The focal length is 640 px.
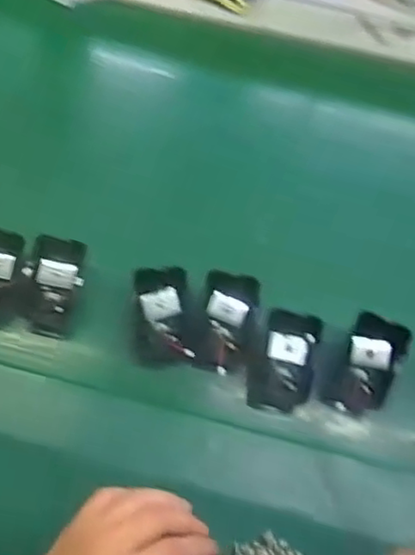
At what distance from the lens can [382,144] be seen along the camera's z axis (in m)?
0.86

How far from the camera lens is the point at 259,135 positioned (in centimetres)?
82.3

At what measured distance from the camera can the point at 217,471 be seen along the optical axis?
47.1 centimetres

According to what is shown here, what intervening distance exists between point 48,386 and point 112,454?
0.08m

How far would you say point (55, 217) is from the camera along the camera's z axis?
917 millimetres

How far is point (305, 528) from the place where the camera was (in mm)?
475

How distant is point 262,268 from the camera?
0.97m

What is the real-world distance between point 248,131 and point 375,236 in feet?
0.69

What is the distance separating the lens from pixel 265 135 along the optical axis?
0.82 m

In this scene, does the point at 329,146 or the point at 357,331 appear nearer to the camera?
the point at 357,331

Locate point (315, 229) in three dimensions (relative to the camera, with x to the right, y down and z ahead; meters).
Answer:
(0.150, -0.067, 0.915)

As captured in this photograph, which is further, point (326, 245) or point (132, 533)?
point (326, 245)

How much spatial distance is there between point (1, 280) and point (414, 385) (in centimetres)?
47.3

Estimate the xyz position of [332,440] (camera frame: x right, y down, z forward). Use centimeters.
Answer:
(9.5, 12.4, 50.5)

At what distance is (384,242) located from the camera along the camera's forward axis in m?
0.84

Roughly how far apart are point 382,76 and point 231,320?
0.53 m

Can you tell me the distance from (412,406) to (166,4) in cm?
50.6

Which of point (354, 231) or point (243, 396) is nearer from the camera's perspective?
point (243, 396)

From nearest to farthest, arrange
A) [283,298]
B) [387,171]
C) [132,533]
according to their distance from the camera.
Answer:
1. [132,533]
2. [387,171]
3. [283,298]

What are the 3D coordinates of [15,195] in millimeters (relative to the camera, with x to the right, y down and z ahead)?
(-270, -115, 885)

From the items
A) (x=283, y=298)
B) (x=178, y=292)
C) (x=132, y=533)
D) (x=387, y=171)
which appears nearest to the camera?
(x=132, y=533)

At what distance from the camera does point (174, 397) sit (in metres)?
0.52

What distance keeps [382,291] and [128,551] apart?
0.52 meters
